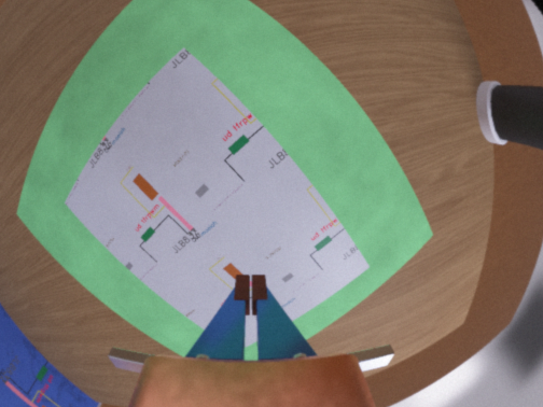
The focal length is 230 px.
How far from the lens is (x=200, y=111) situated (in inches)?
6.96

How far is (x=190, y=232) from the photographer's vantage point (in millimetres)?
207

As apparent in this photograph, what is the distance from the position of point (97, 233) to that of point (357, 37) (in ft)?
1.11

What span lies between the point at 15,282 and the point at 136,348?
281mm

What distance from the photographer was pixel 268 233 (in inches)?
8.50

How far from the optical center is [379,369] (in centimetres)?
33.4

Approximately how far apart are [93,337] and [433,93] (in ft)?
1.96

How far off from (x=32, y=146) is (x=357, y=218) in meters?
0.39

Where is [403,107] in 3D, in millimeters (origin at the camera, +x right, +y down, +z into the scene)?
(139, -102, 195)

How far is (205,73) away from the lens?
6.59 inches

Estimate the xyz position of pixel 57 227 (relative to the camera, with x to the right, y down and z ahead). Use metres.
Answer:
(-0.259, 0.023, 0.186)

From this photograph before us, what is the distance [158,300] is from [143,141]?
0.18 meters

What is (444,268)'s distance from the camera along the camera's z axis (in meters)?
0.27

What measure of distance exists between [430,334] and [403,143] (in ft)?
1.25

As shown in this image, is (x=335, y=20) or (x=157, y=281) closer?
(x=335, y=20)

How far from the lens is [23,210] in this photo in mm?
170

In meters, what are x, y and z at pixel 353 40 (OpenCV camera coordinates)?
(0.084, -0.159, 0.172)

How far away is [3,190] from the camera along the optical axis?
6.16 inches

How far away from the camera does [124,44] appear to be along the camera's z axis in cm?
14.6
